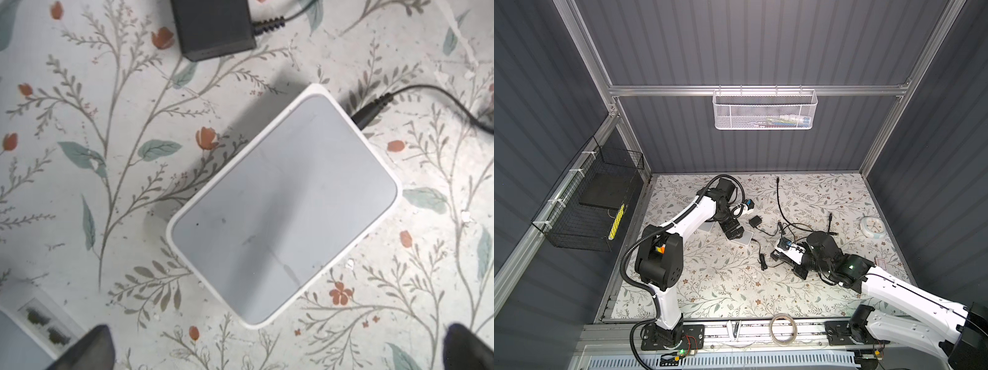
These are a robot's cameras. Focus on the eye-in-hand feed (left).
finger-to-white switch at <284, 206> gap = 72mm
